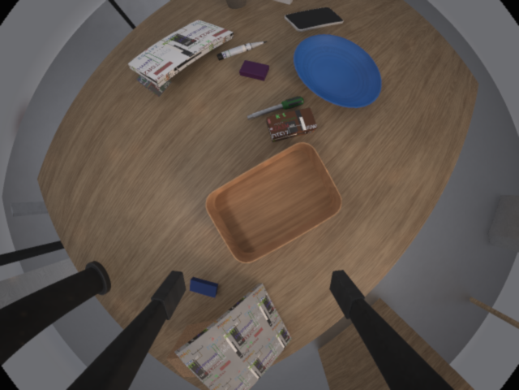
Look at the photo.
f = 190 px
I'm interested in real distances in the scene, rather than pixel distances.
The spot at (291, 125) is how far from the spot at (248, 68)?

144 millimeters.

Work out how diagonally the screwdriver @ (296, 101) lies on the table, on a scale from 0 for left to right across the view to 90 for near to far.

21 deg.

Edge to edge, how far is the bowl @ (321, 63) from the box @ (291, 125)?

26 millimeters.

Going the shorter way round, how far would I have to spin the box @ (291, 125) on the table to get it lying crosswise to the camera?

15 deg.

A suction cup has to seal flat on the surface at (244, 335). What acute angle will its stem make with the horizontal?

38 deg.

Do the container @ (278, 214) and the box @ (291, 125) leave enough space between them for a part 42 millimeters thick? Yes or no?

No.

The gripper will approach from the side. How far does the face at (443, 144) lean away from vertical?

90 deg.

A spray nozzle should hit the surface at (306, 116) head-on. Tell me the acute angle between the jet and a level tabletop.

90 deg.

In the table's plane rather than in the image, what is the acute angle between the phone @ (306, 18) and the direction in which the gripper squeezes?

28 deg.

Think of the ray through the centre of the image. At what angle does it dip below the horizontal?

88 deg.

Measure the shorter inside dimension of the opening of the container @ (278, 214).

117 millimeters.

